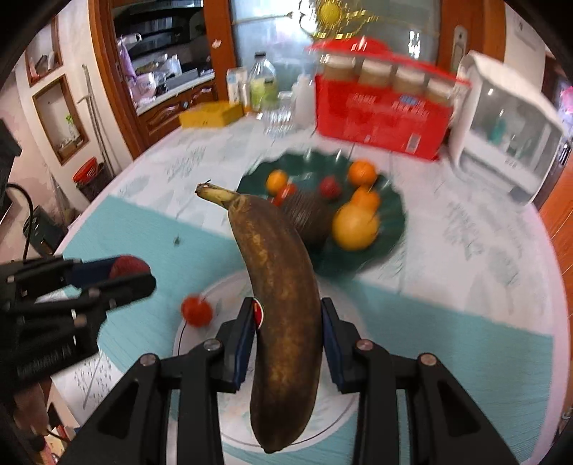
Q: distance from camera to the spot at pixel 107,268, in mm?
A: Approximately 119 millimeters.
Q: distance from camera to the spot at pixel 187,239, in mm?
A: Approximately 287 millimeters.
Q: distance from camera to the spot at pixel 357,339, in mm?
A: Approximately 84 millimeters.
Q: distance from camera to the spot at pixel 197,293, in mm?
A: Approximately 239 millimeters.
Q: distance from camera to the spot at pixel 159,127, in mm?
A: Approximately 1130 millimeters.
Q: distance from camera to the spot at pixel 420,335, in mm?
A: Approximately 193 millimeters.
